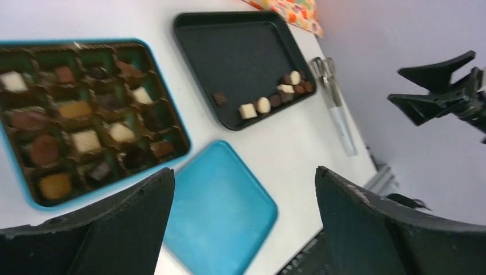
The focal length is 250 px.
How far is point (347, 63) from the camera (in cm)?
81.4
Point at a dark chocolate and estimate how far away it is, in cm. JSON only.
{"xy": [44, 148], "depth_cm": 26.9}
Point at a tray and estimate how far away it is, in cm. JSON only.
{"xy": [223, 211], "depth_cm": 40.6}
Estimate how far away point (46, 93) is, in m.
0.275
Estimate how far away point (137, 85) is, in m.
0.348
